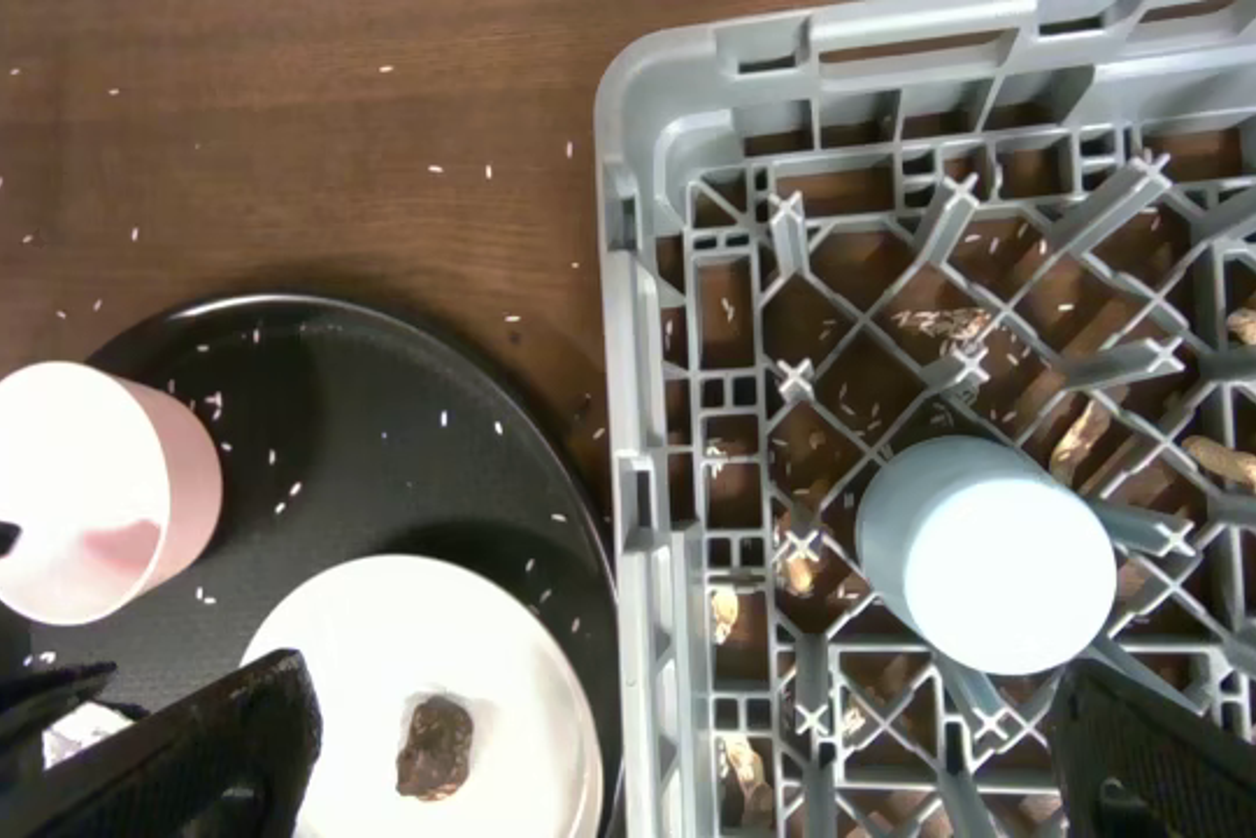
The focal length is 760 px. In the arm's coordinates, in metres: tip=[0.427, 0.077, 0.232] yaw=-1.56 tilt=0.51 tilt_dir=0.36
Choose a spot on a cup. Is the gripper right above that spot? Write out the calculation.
Cup: pixel (87, 462)
Where the gripper would land: (774, 530)
Gap right in the picture ≈ -0.343 m
Gap up in the picture ≈ 0.025 m
Picture right, in the arm's axes = (cos(yaw), sin(yaw)) = (cos(-1.56), sin(-1.56)) = (0.011, -1.000)
Picture up, in the arm's axes = (-sin(yaw), cos(yaw)) = (1.000, 0.011)
Move = gap right * picture right + gap up * picture up = -0.343 * (0.011, -1.000) + 0.025 * (1.000, 0.011) = (0.021, 0.343) m
Goal = tip + move = (0.427, 0.077) + (0.021, 0.343) = (0.448, 0.420) m
Length of the move = sqrt(0.021^2 + 0.343^2) = 0.344 m
Lined up (within 0.02 m)? 0.344 >= 0.02, so no
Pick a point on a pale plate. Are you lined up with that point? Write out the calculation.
Pale plate: pixel (408, 629)
Where the gripper would land: (774, 530)
Gap right in the picture ≈ -0.170 m
Gap up in the picture ≈ -0.051 m
Picture right, in the arm's axes = (cos(yaw), sin(yaw)) = (cos(-1.56), sin(-1.56)) = (0.011, -1.000)
Picture up, in the arm's axes = (-sin(yaw), cos(yaw)) = (1.000, 0.011)
Move = gap right * picture right + gap up * picture up = -0.170 * (0.011, -1.000) + (-0.051) * (1.000, 0.011) = (-0.053, 0.169) m
Goal = tip + move = (0.427, 0.077) + (-0.053, 0.169) = (0.374, 0.246) m
Length of the move = sqrt((-0.053)^2 + 0.169^2) = 0.177 m
Lined up (within 0.02 m)? 0.177 >= 0.02, so no
